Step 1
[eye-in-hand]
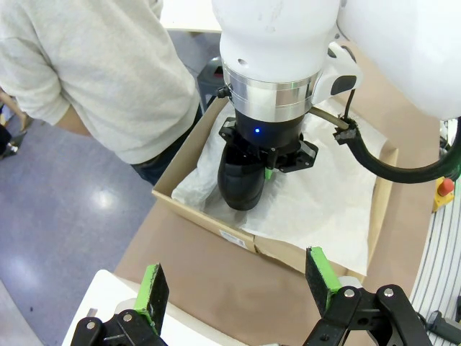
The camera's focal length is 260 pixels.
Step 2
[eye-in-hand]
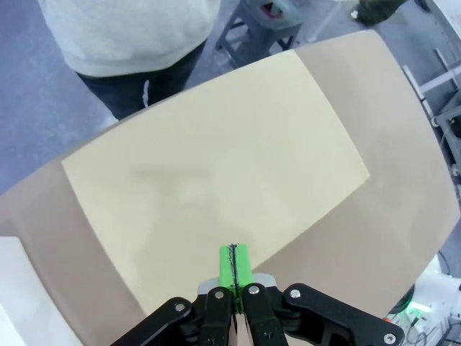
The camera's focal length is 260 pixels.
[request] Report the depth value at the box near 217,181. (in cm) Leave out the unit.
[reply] 28.4
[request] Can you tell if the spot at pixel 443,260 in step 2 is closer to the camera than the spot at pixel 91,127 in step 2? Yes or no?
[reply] no
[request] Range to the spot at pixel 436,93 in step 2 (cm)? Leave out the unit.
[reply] 186.6
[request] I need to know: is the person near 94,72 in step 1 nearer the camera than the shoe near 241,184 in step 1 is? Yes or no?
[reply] no
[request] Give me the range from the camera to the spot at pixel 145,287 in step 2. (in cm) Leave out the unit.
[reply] 25.0
